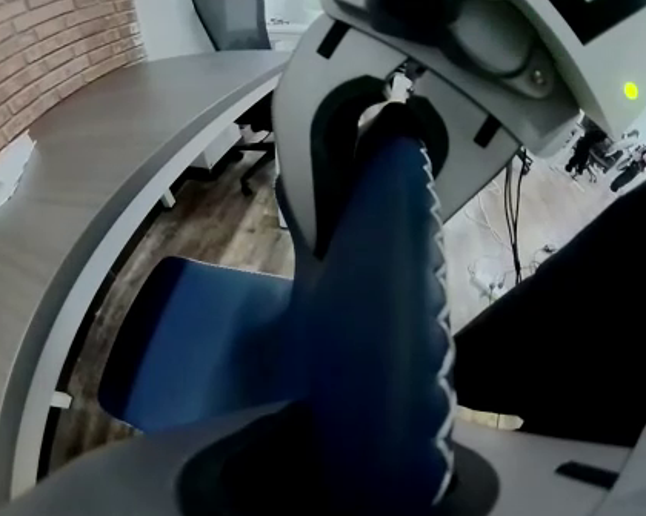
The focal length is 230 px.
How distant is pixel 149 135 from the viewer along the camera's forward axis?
0.25 meters

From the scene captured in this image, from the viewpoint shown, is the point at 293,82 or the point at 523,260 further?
the point at 523,260

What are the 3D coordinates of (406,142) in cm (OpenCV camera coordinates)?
(3.3, -4.7, 8.6)

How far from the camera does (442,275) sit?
0.246 ft

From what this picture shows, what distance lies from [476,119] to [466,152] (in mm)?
13

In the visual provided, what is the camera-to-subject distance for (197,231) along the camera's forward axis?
3.579 feet

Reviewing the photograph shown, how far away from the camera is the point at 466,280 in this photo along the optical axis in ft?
3.50

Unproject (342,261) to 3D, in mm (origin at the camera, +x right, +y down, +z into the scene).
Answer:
(9, 2, 112)

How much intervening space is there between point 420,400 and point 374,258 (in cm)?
5.7

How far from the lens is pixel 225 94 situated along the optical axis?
0.33 m

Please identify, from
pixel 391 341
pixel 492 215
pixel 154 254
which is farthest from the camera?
pixel 492 215

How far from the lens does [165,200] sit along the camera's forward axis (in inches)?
44.02

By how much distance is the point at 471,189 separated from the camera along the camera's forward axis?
3.41 inches

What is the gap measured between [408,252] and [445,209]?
0.03m

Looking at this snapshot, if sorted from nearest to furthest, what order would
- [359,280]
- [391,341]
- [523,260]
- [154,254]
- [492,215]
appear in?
[391,341], [359,280], [154,254], [523,260], [492,215]

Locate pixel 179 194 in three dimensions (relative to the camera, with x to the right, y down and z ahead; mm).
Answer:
(-831, -387, 1230)

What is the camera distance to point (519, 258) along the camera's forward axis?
1184 millimetres

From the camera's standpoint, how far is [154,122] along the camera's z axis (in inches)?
10.74

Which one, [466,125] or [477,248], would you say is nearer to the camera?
[466,125]

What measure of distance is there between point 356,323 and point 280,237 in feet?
3.44

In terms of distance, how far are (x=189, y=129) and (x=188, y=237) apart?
936 millimetres

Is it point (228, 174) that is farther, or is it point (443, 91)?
point (228, 174)

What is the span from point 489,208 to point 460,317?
0.97 metres
